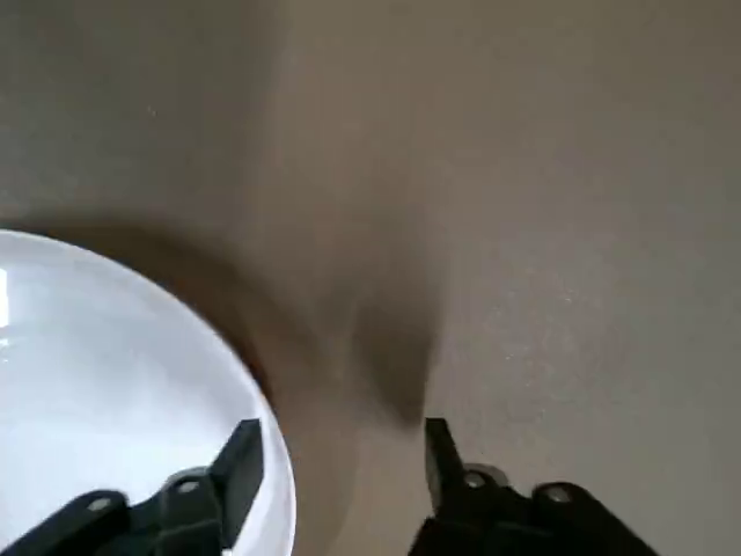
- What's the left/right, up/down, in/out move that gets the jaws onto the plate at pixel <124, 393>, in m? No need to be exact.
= 0.08 left; 0.02 up; 0.00 back
